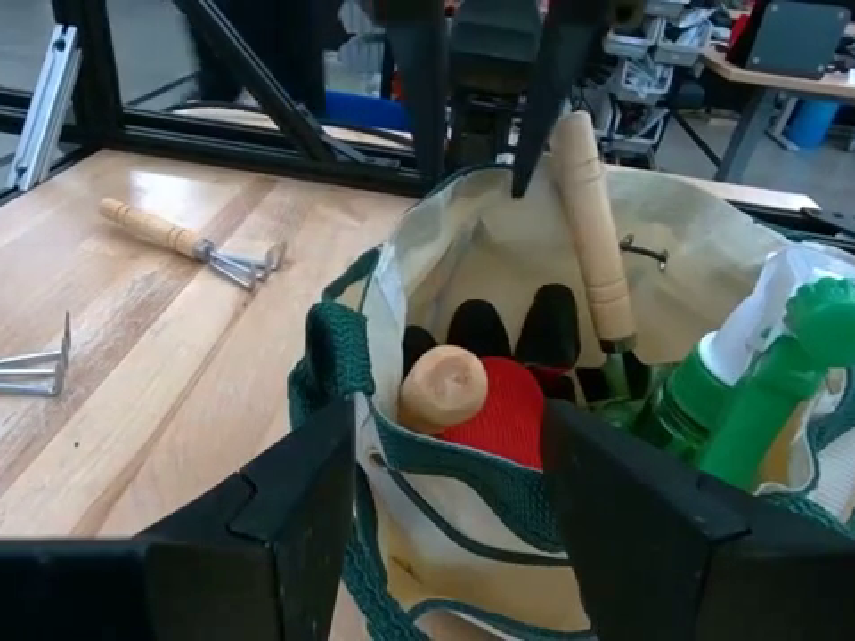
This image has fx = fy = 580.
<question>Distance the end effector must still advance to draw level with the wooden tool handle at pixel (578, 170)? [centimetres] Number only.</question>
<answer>12.3</answer>
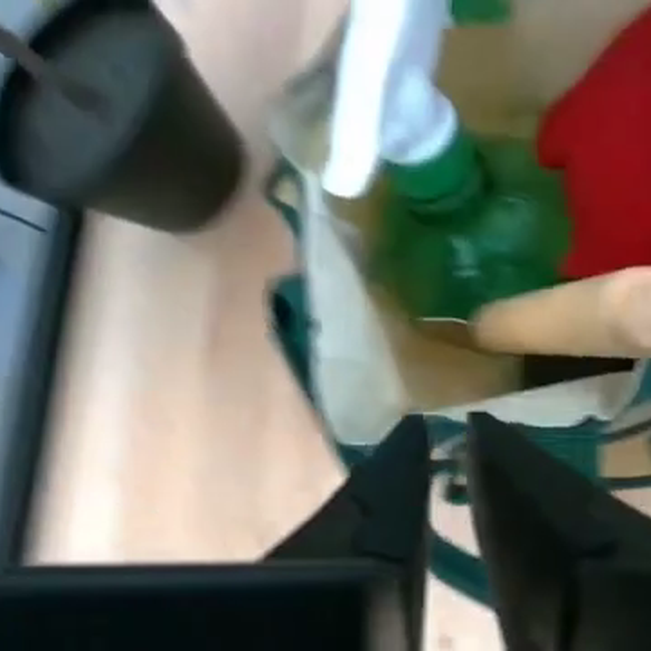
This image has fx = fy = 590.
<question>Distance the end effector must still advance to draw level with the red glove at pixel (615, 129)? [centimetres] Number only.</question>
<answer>10.3</answer>
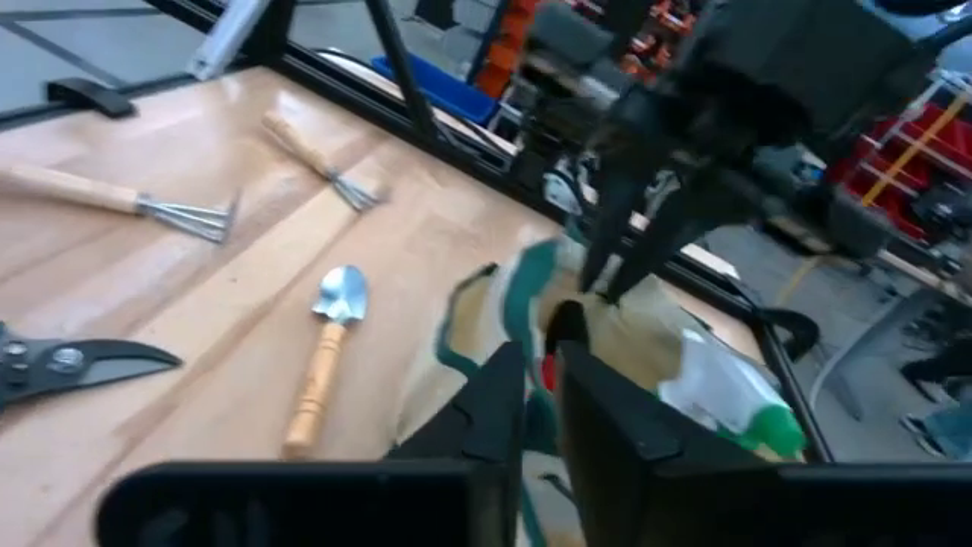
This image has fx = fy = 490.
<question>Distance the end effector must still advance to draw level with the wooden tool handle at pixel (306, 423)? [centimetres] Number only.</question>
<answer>12.6</answer>
